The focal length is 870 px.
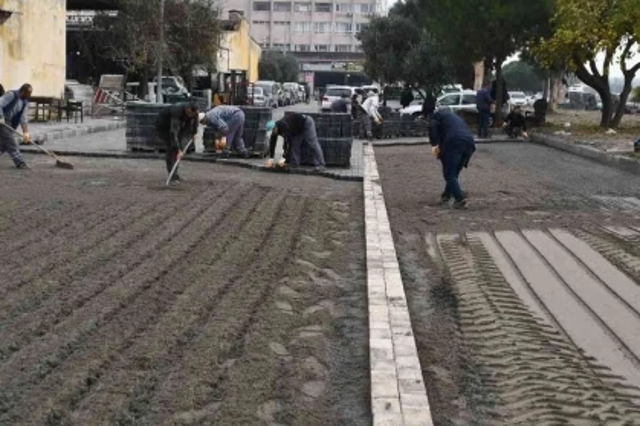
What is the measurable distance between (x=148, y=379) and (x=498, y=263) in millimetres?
4125

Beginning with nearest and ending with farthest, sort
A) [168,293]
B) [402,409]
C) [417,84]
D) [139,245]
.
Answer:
1. [402,409]
2. [168,293]
3. [139,245]
4. [417,84]

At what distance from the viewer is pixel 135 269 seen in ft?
22.2

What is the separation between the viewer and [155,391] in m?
4.24

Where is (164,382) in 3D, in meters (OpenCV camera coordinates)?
(-0.76, 0.83, 4.37)

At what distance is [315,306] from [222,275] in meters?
0.98

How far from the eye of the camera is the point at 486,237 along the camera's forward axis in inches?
355

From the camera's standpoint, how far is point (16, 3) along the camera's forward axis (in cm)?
2464

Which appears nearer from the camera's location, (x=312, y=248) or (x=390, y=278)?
(x=390, y=278)

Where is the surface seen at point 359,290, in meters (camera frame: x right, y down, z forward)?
(0.30, 0.58, 6.58)

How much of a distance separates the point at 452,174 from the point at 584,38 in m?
16.9

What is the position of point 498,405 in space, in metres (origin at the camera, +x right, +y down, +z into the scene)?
(0.88, 0.94, 4.32)

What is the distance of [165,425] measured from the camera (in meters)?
3.86

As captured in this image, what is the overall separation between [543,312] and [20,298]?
3.49m

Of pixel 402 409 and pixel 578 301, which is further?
pixel 578 301

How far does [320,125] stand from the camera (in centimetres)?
1568

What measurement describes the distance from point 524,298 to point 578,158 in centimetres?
1435

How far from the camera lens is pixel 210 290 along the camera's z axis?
623 cm

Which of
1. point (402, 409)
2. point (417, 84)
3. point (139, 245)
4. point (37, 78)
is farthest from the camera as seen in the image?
point (417, 84)

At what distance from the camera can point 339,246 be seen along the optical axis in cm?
825

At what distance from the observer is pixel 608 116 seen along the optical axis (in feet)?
93.4

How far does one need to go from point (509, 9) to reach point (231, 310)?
2422cm

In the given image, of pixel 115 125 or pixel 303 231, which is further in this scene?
pixel 115 125
